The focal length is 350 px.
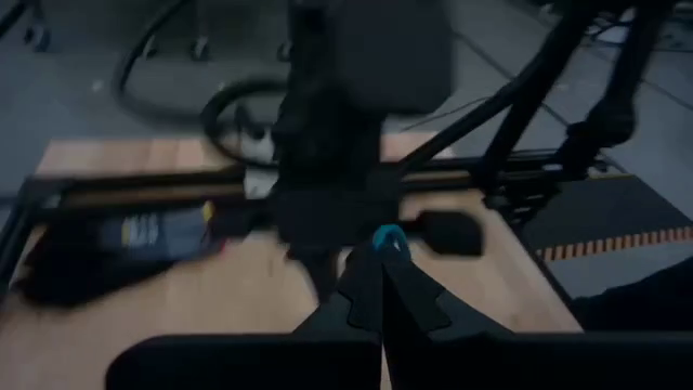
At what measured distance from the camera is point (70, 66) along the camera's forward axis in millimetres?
2051

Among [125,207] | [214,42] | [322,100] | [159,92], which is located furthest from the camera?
[214,42]

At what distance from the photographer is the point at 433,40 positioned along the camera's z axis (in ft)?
0.53

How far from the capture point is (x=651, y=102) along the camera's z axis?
10.048 feet

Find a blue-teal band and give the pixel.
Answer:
(382, 237)

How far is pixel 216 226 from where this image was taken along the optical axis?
9.59 inches

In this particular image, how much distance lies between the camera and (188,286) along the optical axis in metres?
0.44

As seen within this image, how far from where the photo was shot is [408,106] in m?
0.16

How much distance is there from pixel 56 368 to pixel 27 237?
0.19 meters

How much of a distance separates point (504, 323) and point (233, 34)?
2902 millimetres

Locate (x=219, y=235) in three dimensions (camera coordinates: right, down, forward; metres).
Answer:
(-0.090, 0.026, 0.245)

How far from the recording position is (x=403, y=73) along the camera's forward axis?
0.16m

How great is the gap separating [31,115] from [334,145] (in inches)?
86.15

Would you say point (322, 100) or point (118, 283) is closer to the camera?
point (322, 100)

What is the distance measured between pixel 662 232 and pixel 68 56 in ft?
11.61

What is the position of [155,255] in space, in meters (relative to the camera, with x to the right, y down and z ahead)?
(-0.249, 0.073, 0.449)

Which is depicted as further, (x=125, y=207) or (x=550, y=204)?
(x=550, y=204)

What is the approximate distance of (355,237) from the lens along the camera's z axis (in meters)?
0.18
